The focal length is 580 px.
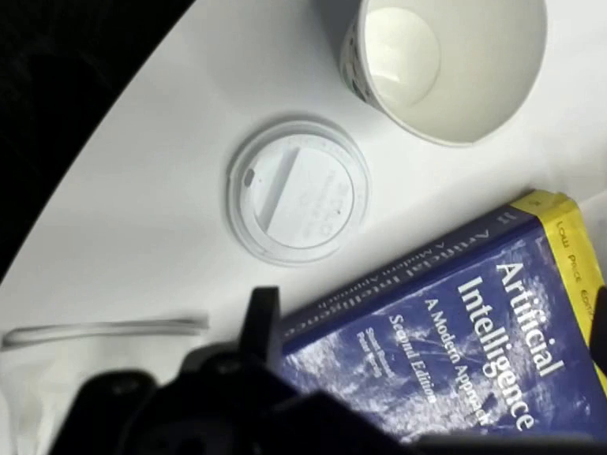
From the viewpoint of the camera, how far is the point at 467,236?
34.3 centimetres

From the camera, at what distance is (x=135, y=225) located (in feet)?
1.122

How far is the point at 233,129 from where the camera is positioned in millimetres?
338

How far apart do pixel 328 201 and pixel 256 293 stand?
20.7 cm

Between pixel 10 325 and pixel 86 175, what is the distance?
3.96 inches

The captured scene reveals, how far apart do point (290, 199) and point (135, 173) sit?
91 mm

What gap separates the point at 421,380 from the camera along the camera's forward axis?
0.341 m

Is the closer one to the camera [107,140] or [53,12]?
[107,140]

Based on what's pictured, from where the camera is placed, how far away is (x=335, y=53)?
33.6 cm

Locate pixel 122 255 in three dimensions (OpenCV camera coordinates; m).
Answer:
(-0.106, 0.016, 0.345)

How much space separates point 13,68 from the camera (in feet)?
3.326

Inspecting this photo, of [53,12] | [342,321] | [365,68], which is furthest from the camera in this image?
[53,12]

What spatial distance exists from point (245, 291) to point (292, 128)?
0.103 metres

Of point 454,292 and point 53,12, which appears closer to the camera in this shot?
point 454,292

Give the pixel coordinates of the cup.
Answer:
(470, 43)

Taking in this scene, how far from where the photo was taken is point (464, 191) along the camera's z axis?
0.360 m

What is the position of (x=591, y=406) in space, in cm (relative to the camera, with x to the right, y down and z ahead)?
(18.3, 11.4, 35.8)

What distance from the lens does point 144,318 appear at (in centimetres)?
35.3
